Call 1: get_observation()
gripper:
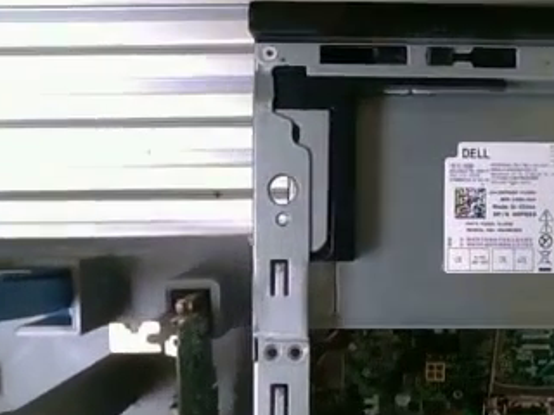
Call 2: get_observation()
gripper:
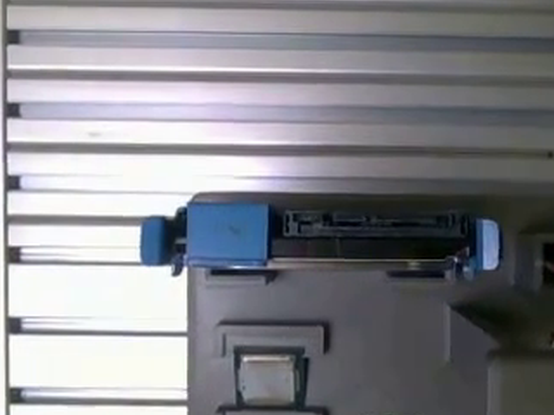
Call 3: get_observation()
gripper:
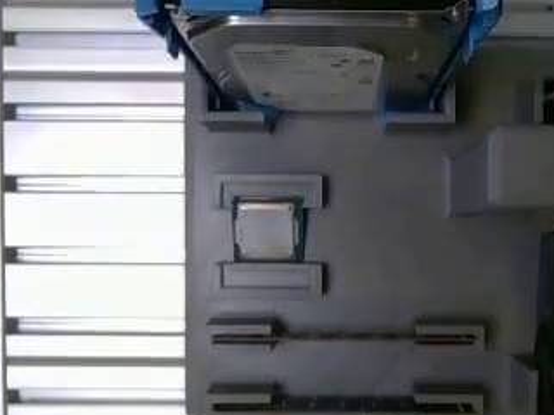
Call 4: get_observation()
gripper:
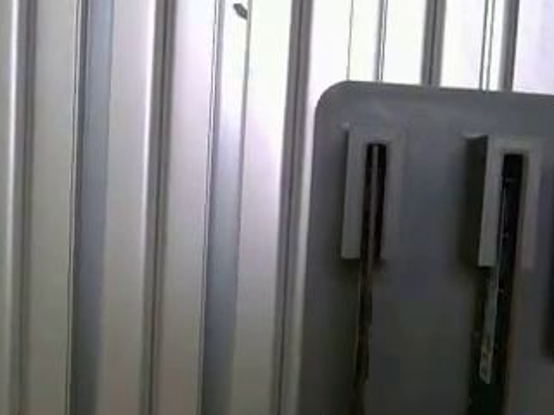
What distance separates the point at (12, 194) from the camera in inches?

8.4 inches

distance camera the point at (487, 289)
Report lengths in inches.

7.6 inches

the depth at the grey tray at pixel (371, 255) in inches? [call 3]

14.4 inches

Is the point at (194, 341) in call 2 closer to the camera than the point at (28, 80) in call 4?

no

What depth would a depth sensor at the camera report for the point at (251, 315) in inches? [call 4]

8.2 inches

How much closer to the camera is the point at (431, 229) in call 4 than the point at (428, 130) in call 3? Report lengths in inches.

6.6 inches

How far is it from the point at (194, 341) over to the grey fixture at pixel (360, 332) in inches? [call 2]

3.5 inches

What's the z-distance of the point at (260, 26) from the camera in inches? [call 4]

8.2 inches

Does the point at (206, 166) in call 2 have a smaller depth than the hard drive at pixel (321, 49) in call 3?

no

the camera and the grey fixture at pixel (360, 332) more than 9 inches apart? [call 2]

yes

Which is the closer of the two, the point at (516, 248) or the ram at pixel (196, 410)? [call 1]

the point at (516, 248)

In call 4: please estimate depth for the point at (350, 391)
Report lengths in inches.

7.8 inches

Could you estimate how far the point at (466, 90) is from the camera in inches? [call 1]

8.6 inches

